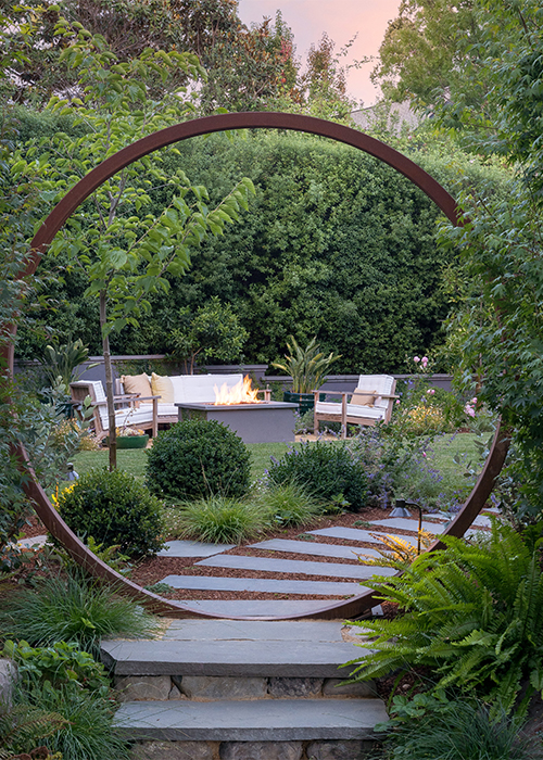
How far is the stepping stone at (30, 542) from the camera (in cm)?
423.0
